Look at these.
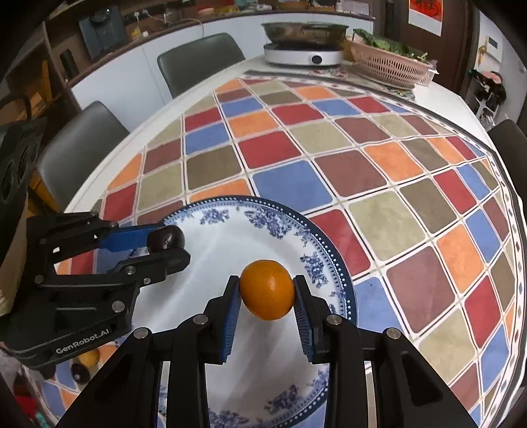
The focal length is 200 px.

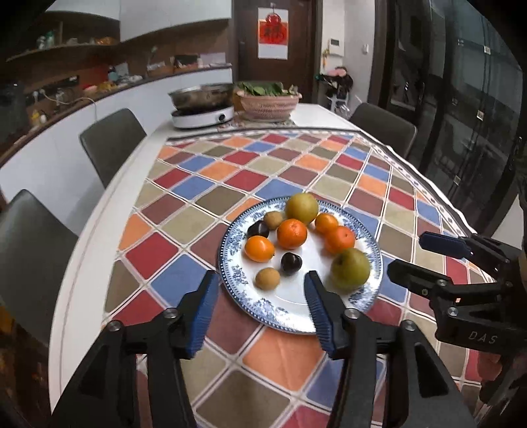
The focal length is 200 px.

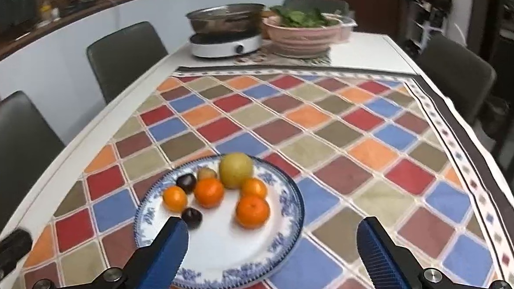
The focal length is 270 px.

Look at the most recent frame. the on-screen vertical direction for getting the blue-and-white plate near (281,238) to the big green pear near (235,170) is up
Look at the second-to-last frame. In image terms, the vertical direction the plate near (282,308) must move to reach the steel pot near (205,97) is up.
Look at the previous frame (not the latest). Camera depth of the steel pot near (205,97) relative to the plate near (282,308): farther.
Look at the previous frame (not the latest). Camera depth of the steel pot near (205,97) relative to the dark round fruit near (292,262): farther.
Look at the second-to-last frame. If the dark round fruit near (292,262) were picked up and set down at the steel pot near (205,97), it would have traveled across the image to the left.
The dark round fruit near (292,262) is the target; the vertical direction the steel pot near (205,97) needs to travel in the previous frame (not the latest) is down.
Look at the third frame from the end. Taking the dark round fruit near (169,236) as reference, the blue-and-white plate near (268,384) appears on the right side in the photo.
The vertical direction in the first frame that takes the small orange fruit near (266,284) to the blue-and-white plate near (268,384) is down.
